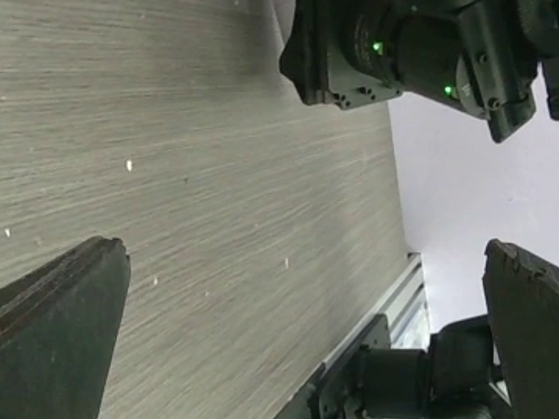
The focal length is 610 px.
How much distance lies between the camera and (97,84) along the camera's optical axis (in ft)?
0.968

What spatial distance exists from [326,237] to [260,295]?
0.131m

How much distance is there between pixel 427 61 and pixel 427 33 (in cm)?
1.4

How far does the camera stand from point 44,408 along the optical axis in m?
0.109

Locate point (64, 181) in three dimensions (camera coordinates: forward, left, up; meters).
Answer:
(0.273, 0.094, 0.013)

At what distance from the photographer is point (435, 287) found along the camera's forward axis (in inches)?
32.77

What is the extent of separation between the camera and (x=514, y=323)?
12.5 cm

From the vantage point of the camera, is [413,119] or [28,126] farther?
[413,119]

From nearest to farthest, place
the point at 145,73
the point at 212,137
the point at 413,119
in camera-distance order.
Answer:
the point at 145,73
the point at 212,137
the point at 413,119

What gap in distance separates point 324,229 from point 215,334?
0.628ft

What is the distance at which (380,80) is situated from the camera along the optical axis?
0.343 metres

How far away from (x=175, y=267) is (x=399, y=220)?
47.7 centimetres

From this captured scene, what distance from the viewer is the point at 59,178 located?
0.271 m

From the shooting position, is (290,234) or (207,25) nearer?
(207,25)

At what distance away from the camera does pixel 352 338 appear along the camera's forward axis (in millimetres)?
582

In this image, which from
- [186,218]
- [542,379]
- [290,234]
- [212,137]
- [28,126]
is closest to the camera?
[542,379]

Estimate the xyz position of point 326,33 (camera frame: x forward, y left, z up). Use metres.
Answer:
(0.354, -0.028, 0.103)

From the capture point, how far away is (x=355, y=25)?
34.2 centimetres

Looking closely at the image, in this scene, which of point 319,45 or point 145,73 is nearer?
point 145,73

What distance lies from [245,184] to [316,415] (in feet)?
0.643

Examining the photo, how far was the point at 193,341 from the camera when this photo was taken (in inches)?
13.87

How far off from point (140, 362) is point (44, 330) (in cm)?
21.2

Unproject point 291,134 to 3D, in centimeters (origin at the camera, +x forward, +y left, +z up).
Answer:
(49.1, -1.0, 6.0)
